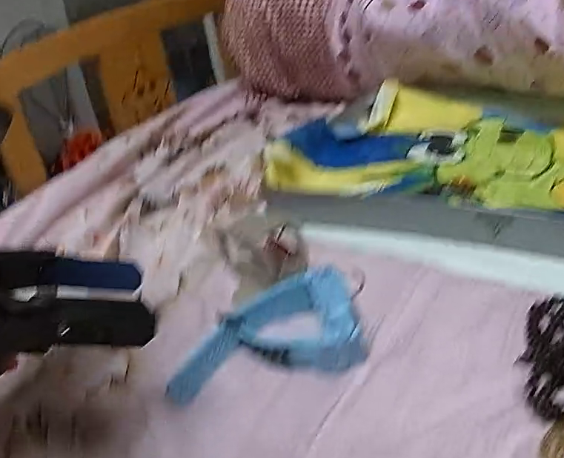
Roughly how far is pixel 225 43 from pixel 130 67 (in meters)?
0.147

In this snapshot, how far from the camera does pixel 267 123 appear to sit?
1.987 feet

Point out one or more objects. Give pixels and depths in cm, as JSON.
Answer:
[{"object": "light blue watch", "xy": [298, 322], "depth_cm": 25.7}, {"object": "grey tray", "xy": [499, 240], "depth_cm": 26.9}]

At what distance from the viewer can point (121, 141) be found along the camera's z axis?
0.573 metres

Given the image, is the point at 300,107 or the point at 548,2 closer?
the point at 548,2

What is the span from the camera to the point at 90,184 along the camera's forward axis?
509 millimetres

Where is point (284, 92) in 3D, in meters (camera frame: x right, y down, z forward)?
(-0.004, -0.199, 0.644)

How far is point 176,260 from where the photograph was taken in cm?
35.5

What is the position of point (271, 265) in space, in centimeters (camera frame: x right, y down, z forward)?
(-0.6, 2.2, 27.3)

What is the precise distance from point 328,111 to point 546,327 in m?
0.448

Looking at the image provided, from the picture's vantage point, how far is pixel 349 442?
0.179 m

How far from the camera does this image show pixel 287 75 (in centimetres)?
61.7

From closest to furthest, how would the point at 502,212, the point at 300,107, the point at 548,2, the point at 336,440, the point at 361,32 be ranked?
1. the point at 336,440
2. the point at 502,212
3. the point at 548,2
4. the point at 361,32
5. the point at 300,107

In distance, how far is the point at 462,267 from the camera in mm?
267

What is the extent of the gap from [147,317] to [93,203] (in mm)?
372

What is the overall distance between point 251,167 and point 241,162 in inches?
0.92

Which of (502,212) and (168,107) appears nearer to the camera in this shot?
(502,212)

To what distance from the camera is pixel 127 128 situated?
67.6 centimetres
